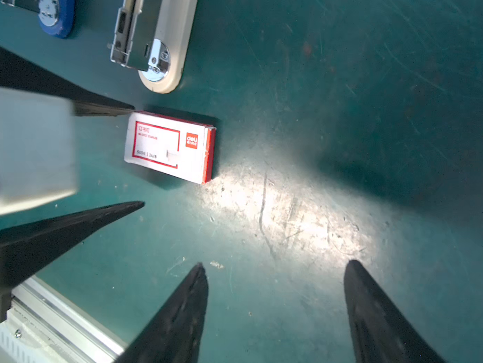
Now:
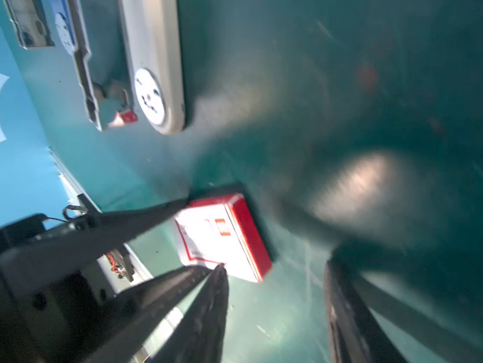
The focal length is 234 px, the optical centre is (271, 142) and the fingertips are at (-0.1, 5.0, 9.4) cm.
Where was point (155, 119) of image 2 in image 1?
[153, 76]
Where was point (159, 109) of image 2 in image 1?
[161, 70]
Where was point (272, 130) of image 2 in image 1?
[252, 81]
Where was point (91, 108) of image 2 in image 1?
[122, 52]
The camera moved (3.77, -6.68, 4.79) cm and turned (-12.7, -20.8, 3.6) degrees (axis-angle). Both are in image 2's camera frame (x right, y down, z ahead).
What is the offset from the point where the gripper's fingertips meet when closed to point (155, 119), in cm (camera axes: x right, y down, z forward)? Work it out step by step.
Same point in image 1: (153, 76)
Lens distortion: small
Without the rotation = (153, 76) rotated by (12.7, 20.8, -3.6) degrees = (236, 31)
Shift in y = 31 - 119 = -88 px
Pixels from centre = 31 - 142 = -111 px
Depth = (focal length * move down - pixels from centre * move ahead) / shift = (234 * (-6.68) - (-111) * 4.79) / (-88) = (-1563.12 - (-531.69)) / (-88) = -1031.43 / (-88) = 11.7 cm
Right of the camera = (x - centre x) * depth / focal length = (155 - 271) * 11.7 / 234 = -5.8 cm
Down from the camera = (y - centre y) * depth / focal length = (119 - 142) * 11.7 / 234 = -1.1 cm
Offset = (right, down, depth) - fingertips = (-5.8, -1.1, 11.7) - (-0.1, 5.0, 9.4) = (-5.7, -6.1, 2.3) cm
Is that point where the fingertips would close? no
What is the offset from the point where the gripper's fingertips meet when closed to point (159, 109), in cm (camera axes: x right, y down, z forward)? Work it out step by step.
Same point in image 1: (161, 70)
Lens distortion: small
Without the rotation = (161, 70) rotated by (12.7, 20.8, -3.6) degrees = (242, 23)
Shift in y = 23 - 109 = -86 px
Pixels from centre = 23 - 142 = -119 px
Depth = (focal length * move down - pixels from centre * move ahead) / shift = (234 * (-6.68) - (-119) * 4.79) / (-86) = (-1563.12 - (-570.01)) / (-86) = -993.11 / (-86) = 11.5 cm
Right of the camera ≈ -5.6 cm
Down from the camera ≈ -1.5 cm
Offset = (right, down, depth) - fingertips = (-5.6, -1.5, 11.5) - (-0.1, 5.0, 9.4) = (-5.5, -6.5, 2.1) cm
Is that point where the fingertips would close? no
